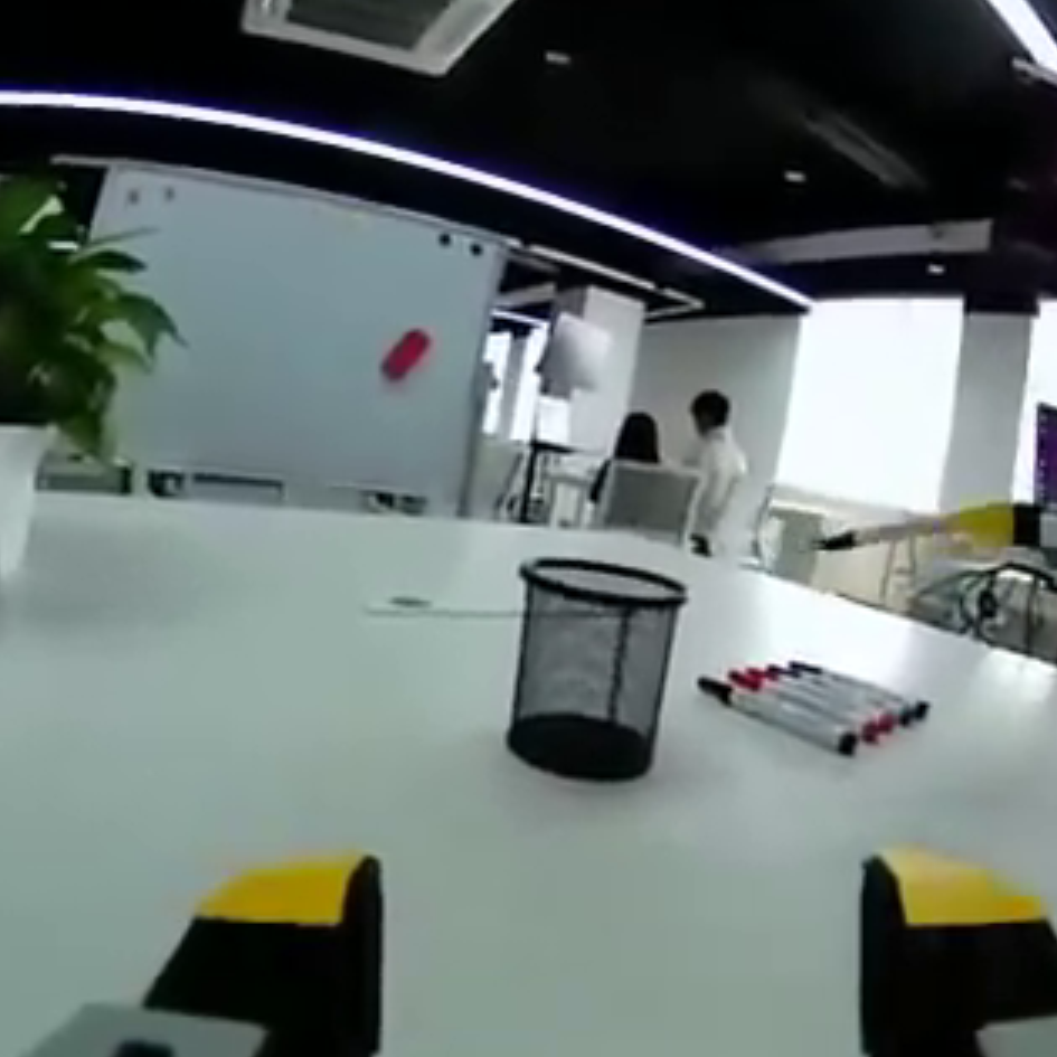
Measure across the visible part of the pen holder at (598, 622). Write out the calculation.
True size ≈ 7.7 cm
Edges: (516, 661), (666, 680)
Apparent size = √((666 − 516)² + (680 − 661)²) = 151 px
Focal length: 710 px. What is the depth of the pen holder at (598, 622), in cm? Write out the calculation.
Distance from the camera = focal length × true size ÷ apparent size = 710 × 7.7 ÷ 151 = 36.2 cm
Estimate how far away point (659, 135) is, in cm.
352.1
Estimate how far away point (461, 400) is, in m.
1.487
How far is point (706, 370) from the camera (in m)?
5.822
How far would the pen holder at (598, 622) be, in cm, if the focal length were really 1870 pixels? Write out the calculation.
Distance from the camera = focal length × true size ÷ apparent size = 1870 × 7.7 ÷ 151 = 95.4 cm
